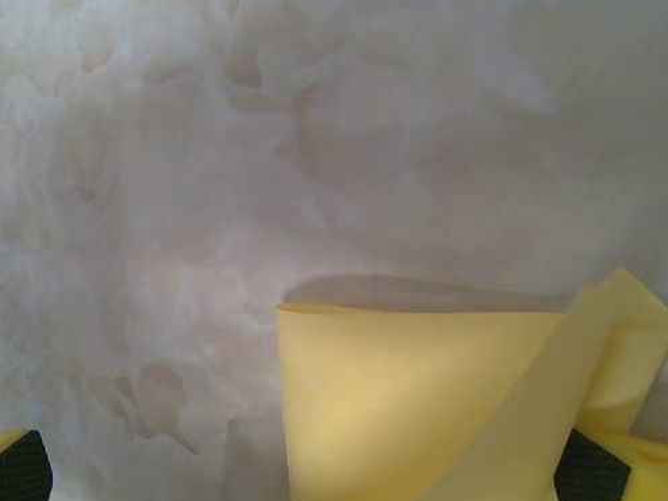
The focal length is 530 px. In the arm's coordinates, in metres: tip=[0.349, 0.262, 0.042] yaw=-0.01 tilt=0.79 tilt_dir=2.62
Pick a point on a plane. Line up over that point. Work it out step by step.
Plane: at (410, 425)
Going straight down, the gripper lands at: (390, 409)
Gap right in the picture ~ 0.004 m
Gap up in the picture ~ -0.002 m
Picture right, in the arm's axes = (cos(yaw), sin(yaw)) = (cos(-0.01), sin(-0.01)) = (1.000, -0.010)
Picture up, in the arm's axes = (-sin(yaw), cos(yaw)) = (0.010, 1.000)
Move = gap right * picture right + gap up * picture up = 0.004 * (1.000, -0.010) + (-0.002) * (0.010, 1.000) = (0.004, -0.002) m
New position = tip + move = (0.349, 0.262) + (0.004, -0.002) = (0.353, 0.260) m
Distance to move = sqrt(0.004**2 + (-0.002)**2) = 0.004 m
Lined up before moving (within 0.02 m)? 0.004 < 0.02, so yes
